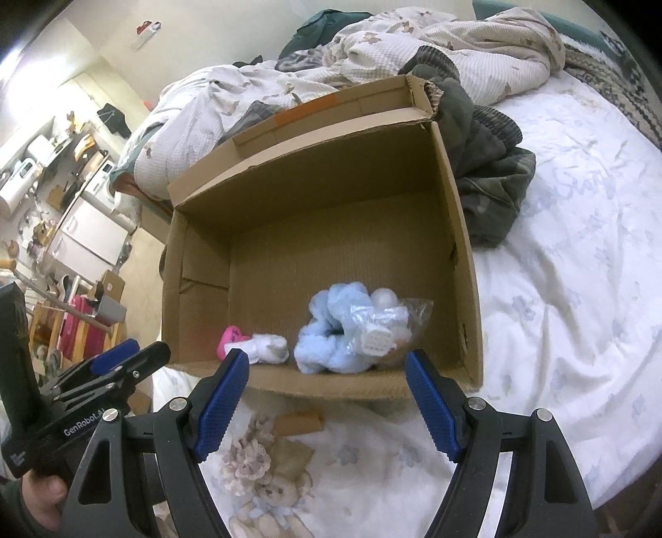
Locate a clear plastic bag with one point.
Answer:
(385, 331)

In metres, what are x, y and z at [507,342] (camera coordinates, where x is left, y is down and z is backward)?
(-0.164, 0.051, -0.188)

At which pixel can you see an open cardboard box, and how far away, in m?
(331,199), 0.264 m

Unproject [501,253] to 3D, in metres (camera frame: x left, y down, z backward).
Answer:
(-0.184, -0.035, -0.225)

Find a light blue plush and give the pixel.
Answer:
(335, 331)

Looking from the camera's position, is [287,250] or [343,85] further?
[343,85]

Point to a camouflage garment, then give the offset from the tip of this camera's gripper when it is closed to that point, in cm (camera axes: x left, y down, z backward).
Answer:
(488, 174), offset (-16.1, -15.1, -7.4)

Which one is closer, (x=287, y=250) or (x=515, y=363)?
(x=515, y=363)

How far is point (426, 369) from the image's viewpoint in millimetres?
93

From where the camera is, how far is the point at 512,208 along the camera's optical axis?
0.203 metres

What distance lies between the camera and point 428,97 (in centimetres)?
14.1

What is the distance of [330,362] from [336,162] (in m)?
0.167

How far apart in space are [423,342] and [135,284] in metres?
2.126

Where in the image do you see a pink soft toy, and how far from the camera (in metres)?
(230, 337), 0.264 metres

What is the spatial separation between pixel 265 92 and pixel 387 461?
0.814 m

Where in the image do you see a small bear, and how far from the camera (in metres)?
(265,476), 0.206 metres

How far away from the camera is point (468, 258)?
12.7 centimetres

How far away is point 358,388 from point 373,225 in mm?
169

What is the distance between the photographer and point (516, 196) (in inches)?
7.64

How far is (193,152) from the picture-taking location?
0.422 metres

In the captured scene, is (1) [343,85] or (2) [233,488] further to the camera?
(1) [343,85]

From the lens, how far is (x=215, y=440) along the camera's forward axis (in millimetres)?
70

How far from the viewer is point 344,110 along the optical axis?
292 mm
